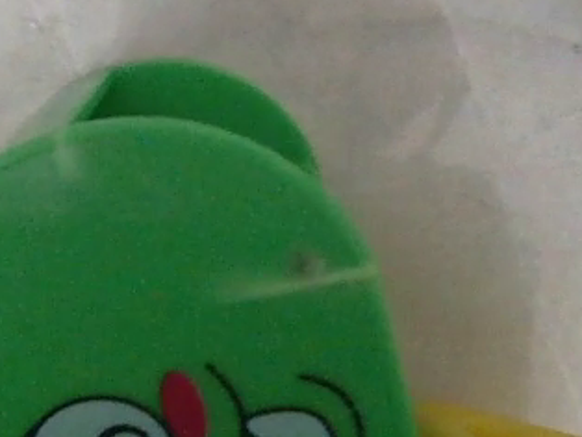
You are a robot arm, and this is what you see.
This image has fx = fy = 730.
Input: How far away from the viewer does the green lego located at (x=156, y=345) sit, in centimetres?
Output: 6.5 centimeters
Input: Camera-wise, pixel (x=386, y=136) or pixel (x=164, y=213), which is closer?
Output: Pixel (x=164, y=213)
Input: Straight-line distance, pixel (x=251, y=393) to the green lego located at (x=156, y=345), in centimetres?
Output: 1.0 centimeters
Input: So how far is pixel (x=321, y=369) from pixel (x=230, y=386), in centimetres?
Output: 0.8 centimeters
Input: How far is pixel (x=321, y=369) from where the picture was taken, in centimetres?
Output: 6.8 centimeters
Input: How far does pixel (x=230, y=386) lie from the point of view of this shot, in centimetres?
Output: 6.7 centimeters
